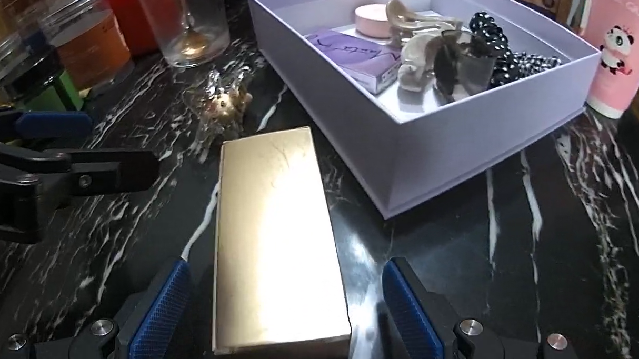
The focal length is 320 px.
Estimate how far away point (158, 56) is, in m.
0.345
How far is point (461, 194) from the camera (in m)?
0.159
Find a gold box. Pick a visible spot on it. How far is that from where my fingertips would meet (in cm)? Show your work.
Where the fingertips would meet: at (289, 262), depth ≈ 12.9 cm
Gold box: at (280, 297), depth ≈ 10.0 cm
Forward = object depth - fingertip depth = 10.0 - 12.9 = -2.9 cm
Right of the fingertips ≈ -0.3 cm
Down from the fingertips ≈ 0.4 cm
Straight-line distance = √(forward² + right² + down²) = √((-2.9)² + (-0.3)² + 0.4²) = 2.9 cm
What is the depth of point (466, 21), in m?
0.285
